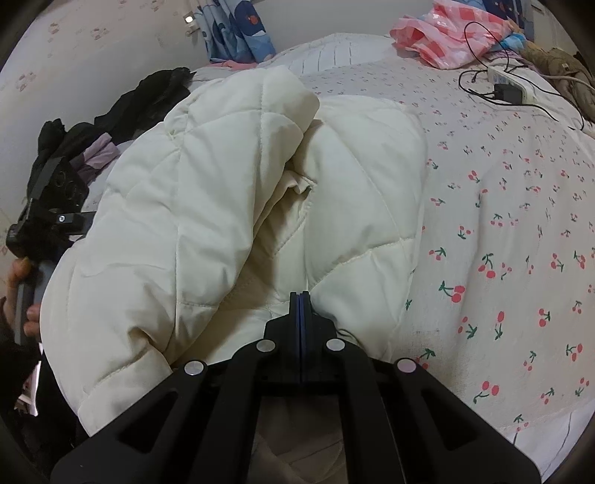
[request] Using depth, how far is point (x=207, y=59) from point (x=462, y=91)?
A: 2366 mm B: 1377 mm
[reply] B: 1377 mm
[request] Checking: how far is point (x=462, y=91) from my camera right now?
A: 377 mm B: 637 mm
[reply] A: 377 mm
[request] Can you tell how far point (x=271, y=46) is from the camera?
A: 374 mm B: 81 mm C: 804 mm D: 174 mm
[reply] C: 804 mm
[request] Farther one, point (x=165, y=73) or point (x=207, y=59)?
A: point (x=207, y=59) B: point (x=165, y=73)
[reply] A: point (x=207, y=59)
[request] From this vantage point, how far off is point (x=261, y=362)?
A: 66 mm B: 98 mm
[reply] A: 66 mm
[request] Not the pixel distance, the real one: how far is point (x=327, y=364) from point (x=271, y=46)?
A: 837 mm B: 1836 mm C: 1240 mm
[reply] C: 1240 mm
